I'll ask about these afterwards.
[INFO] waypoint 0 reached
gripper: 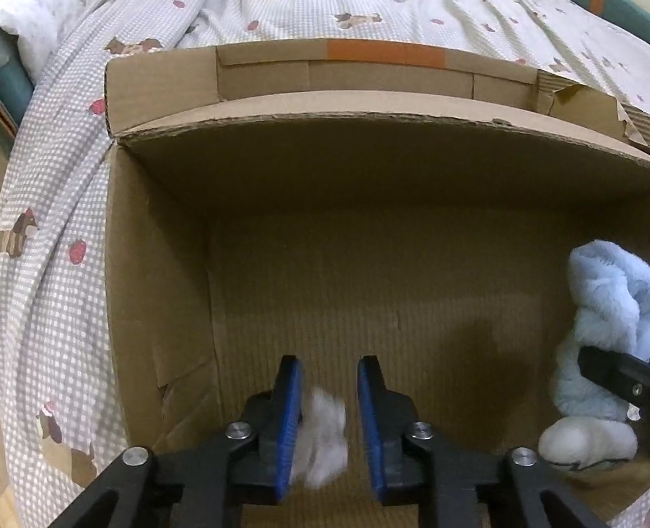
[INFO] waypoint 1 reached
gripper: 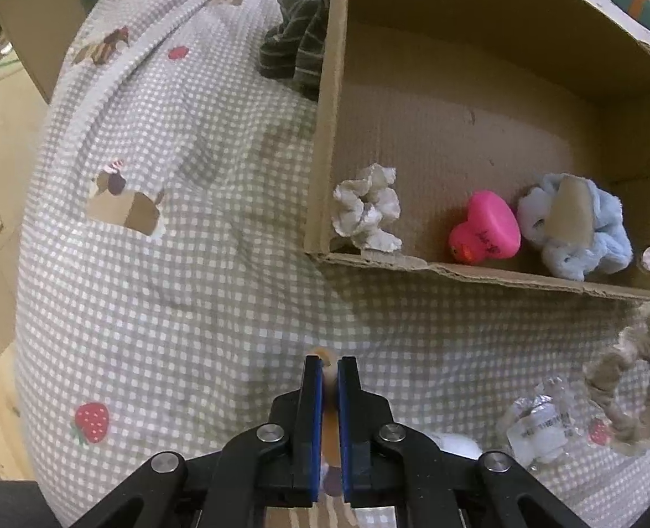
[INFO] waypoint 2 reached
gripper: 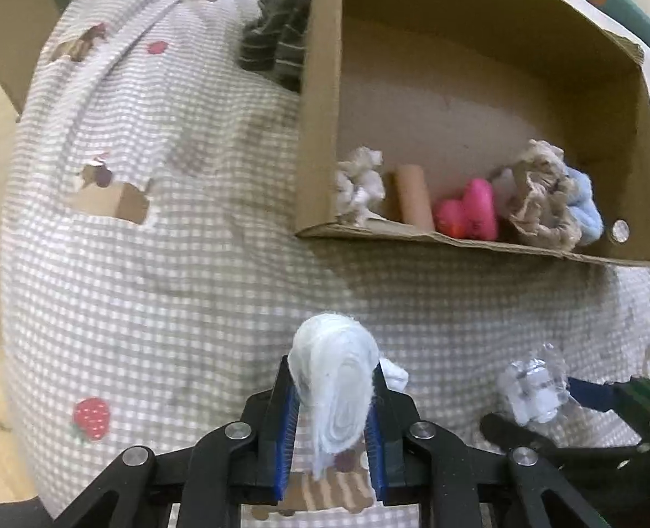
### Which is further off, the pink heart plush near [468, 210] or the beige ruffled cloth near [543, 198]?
the pink heart plush

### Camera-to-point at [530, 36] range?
approx. 19.0 centimeters

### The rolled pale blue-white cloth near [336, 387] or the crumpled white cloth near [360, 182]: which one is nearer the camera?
the rolled pale blue-white cloth

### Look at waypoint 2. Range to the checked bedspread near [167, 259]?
approx. 17.6 centimeters

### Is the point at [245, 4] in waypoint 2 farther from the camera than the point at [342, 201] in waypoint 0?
yes

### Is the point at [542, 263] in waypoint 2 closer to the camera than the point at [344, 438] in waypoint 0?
no

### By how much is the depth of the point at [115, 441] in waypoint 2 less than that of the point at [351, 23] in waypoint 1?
6.8 centimeters

